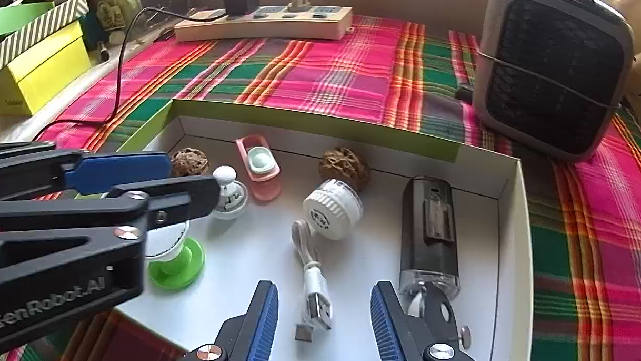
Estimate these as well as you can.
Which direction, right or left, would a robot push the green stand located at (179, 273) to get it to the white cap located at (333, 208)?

right

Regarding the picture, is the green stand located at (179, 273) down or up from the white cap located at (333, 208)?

down

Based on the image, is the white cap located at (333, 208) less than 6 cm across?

yes

